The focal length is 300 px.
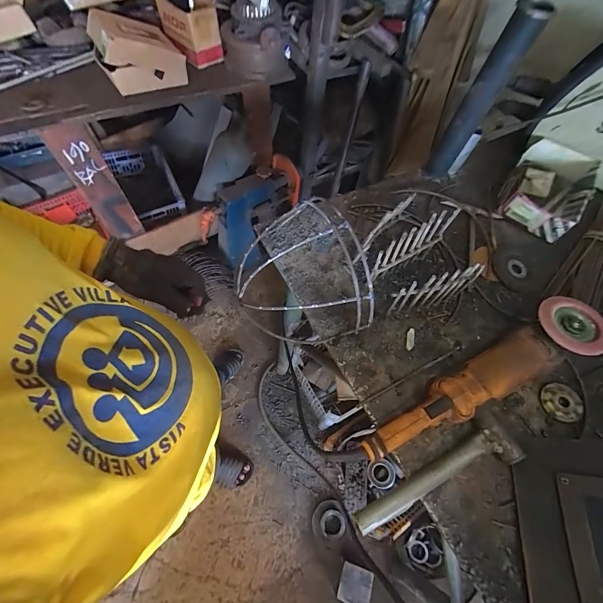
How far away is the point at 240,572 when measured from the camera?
100.6 centimetres

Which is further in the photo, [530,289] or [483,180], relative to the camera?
[483,180]

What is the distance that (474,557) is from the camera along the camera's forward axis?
35.9cm

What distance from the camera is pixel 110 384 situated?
248 mm

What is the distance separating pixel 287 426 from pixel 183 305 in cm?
92.0

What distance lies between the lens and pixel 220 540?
3.409ft

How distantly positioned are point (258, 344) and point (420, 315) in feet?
3.199

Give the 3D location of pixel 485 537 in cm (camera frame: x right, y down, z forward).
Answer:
(22.8, 29.4, 37.7)

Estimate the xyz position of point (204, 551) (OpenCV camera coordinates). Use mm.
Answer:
(-328, 848, 1025)

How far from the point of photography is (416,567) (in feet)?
3.229

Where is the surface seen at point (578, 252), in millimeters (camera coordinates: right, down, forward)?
(536, -94, 590)

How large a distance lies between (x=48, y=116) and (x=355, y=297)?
0.994 meters

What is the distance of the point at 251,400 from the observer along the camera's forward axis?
1.260 metres

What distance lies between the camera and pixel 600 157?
2.119ft

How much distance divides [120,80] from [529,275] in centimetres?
113.5

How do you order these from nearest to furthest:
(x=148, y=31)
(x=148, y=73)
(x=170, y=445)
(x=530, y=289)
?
(x=170, y=445), (x=530, y=289), (x=148, y=73), (x=148, y=31)

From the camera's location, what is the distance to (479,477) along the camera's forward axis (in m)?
0.406

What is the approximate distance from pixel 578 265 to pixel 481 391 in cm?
37.8

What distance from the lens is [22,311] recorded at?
0.204 metres

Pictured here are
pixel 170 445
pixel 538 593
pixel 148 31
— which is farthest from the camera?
pixel 148 31

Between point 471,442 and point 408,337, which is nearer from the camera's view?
point 471,442

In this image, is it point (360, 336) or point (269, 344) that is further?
point (269, 344)

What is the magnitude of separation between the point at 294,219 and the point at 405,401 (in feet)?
1.200
